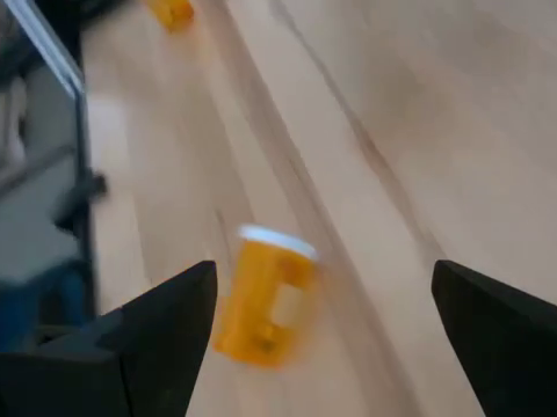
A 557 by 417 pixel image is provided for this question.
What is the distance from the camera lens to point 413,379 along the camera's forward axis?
0.181 metres

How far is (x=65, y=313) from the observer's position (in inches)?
10.36

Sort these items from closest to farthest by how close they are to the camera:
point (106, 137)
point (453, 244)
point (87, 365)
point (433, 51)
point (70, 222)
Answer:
point (87, 365) < point (453, 244) < point (433, 51) < point (70, 222) < point (106, 137)

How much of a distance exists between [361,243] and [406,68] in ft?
0.428

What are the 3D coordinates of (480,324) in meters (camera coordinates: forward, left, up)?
(0.082, -0.045, -0.026)

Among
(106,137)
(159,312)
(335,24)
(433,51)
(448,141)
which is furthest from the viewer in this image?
(106,137)

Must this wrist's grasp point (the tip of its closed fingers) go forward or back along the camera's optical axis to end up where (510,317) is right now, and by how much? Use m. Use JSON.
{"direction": "back", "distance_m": 0.036}

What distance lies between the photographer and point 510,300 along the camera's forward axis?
7.6 centimetres

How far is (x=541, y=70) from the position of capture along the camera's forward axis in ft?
0.720

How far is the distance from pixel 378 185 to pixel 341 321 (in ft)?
0.278

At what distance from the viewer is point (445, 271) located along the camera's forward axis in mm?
99

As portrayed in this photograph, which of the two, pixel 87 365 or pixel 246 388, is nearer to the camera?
pixel 87 365

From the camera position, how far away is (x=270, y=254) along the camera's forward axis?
0.199 meters

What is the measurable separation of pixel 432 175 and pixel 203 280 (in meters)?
0.172

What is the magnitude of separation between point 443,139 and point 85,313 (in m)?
0.276

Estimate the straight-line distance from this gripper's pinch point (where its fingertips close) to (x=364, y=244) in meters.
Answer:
0.117

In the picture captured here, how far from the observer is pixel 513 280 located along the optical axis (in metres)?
0.181

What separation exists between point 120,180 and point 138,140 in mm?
41

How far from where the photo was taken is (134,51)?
1.372 feet

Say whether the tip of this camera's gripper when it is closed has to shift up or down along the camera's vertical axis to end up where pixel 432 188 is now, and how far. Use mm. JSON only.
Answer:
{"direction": "up", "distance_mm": 31}

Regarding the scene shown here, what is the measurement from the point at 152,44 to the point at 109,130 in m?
0.110

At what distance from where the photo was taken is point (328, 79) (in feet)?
0.934

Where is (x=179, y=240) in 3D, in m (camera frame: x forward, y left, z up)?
(0.278, 0.072, -0.023)

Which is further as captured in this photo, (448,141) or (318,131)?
(318,131)

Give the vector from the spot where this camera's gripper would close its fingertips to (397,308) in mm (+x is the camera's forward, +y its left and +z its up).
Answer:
(89, -49, -34)

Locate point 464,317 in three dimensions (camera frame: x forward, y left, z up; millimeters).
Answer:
(89, -45, -26)
